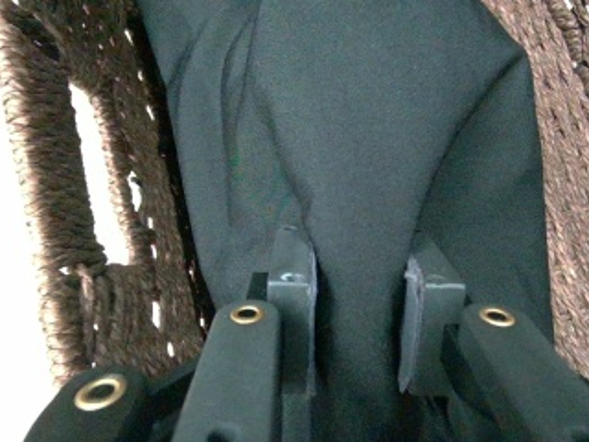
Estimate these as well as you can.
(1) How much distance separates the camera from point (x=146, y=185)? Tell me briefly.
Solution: Close to 18.3 centimeters.
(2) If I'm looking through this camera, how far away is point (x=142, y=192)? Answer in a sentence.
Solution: Point (x=142, y=192) sits about 17.9 centimeters away.
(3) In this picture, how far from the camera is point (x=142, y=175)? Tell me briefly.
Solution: Depth: 18.3 centimeters.
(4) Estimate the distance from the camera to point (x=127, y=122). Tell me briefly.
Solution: Roughly 18.6 centimeters from the viewpoint.
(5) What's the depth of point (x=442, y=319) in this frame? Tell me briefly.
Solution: 7.5 centimeters or so.
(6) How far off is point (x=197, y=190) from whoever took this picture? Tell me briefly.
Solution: Depth: 15.5 centimeters.
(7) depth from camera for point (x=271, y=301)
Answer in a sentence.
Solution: That's 7.7 centimeters.
